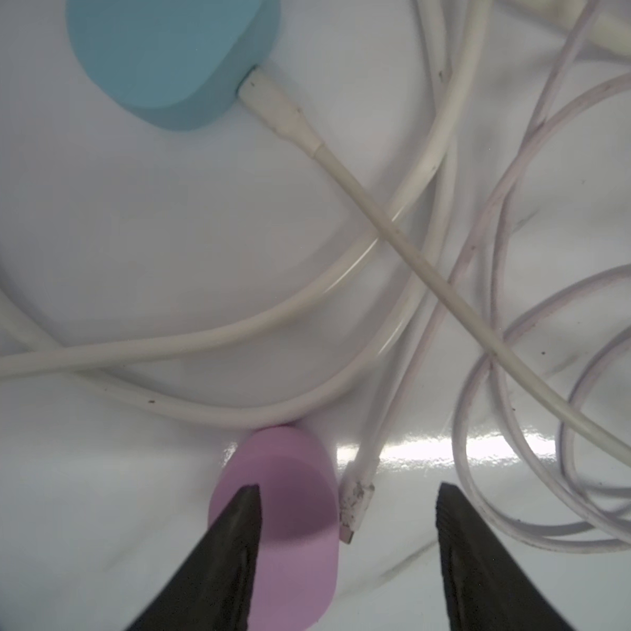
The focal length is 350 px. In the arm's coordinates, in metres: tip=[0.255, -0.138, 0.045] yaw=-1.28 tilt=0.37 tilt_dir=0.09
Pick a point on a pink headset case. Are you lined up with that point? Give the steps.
Pink headset case: pixel (282, 508)
Spot straight below the gripper: (344, 444)
Error right in the picture ~ -0.020 m
Error up in the picture ~ -0.003 m
Picture right, in the arm's axes = (cos(yaw), sin(yaw)) = (cos(-1.28), sin(-1.28)) = (0.287, -0.958)
Picture up, in the arm's axes = (-sin(yaw), cos(yaw)) = (0.958, 0.287)
Move = error right * picture right + error up * picture up = -0.020 * (0.287, -0.958) + (-0.003) * (0.958, 0.287) = (-0.009, 0.018) m
Target = tip + move = (0.255, -0.138) + (-0.009, 0.018) = (0.246, -0.120) m
Distance to move = sqrt((-0.009)**2 + 0.018**2) = 0.02012 m
Lined up (within 0.02 m)? 0.02012 >= 0.02, so no
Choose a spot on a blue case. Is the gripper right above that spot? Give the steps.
Blue case: pixel (168, 54)
Spot straight below the gripper: (344, 444)
Error right in the picture ~ -0.044 m
Error up in the picture ~ 0.108 m
Picture right, in the arm's axes = (cos(yaw), sin(yaw)) = (cos(-1.28), sin(-1.28)) = (0.287, -0.958)
Picture up, in the arm's axes = (-sin(yaw), cos(yaw)) = (0.958, 0.287)
Move = error right * picture right + error up * picture up = -0.044 * (0.287, -0.958) + 0.108 * (0.958, 0.287) = (0.091, 0.073) m
Target = tip + move = (0.255, -0.138) + (0.091, 0.073) = (0.346, -0.065) m
Distance to move = sqrt(0.091**2 + 0.073**2) = 0.117 m
Lined up (within 0.02 m)? 0.117 >= 0.02, so no
